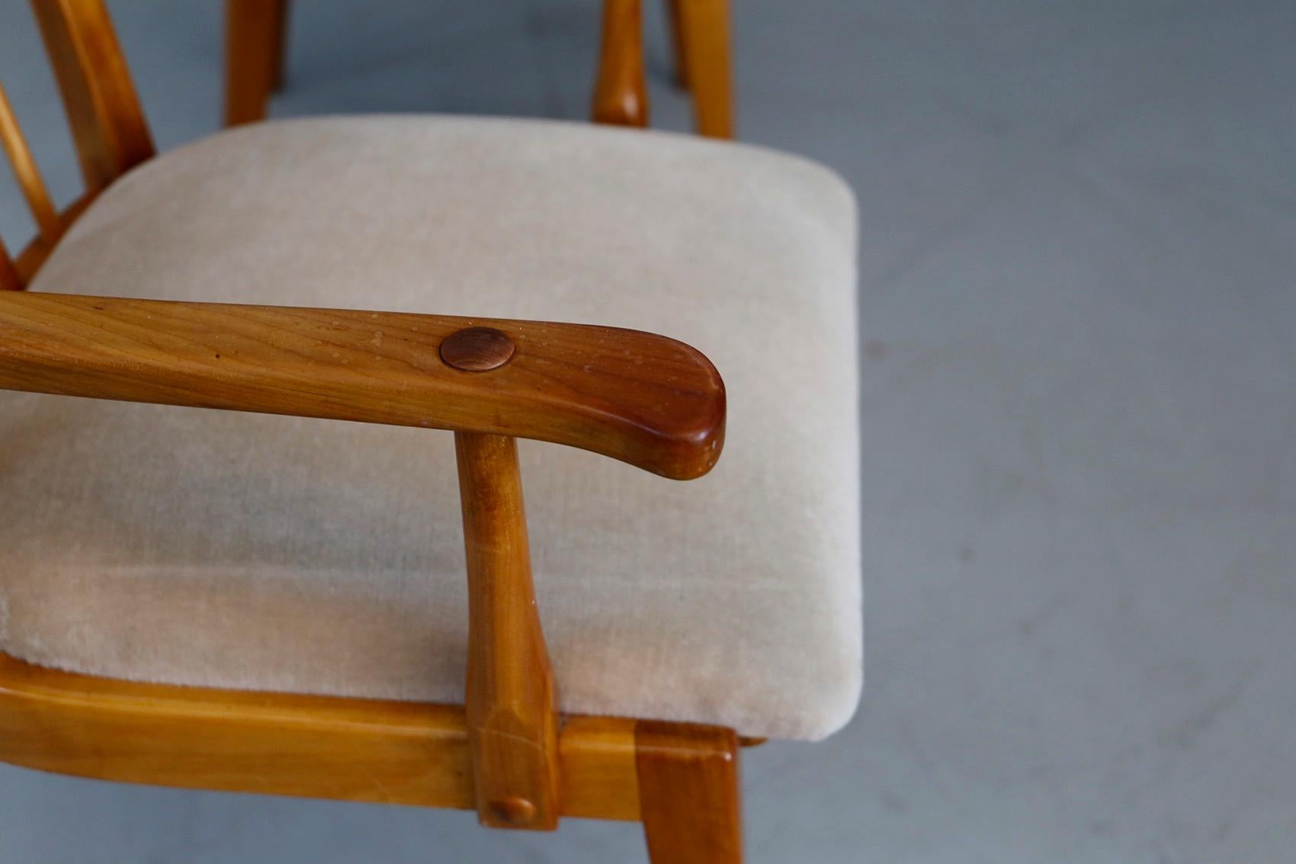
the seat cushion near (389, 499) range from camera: 42.3 in
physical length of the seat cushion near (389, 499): 17.7 in
